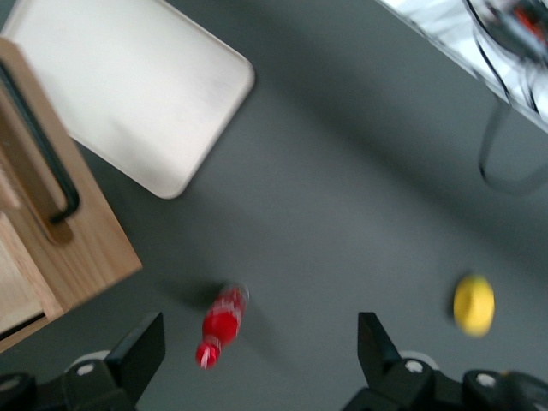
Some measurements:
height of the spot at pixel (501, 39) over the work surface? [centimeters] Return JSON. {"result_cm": 0.0}
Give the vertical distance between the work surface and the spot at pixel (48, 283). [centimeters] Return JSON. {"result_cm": 32.5}
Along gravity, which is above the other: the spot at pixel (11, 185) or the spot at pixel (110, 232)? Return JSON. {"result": "spot at pixel (11, 185)"}
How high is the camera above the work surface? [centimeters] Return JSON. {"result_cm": 55.9}
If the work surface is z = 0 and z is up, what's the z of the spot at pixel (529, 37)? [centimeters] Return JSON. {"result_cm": 0.0}
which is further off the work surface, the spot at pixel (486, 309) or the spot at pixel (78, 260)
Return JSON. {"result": "spot at pixel (78, 260)"}
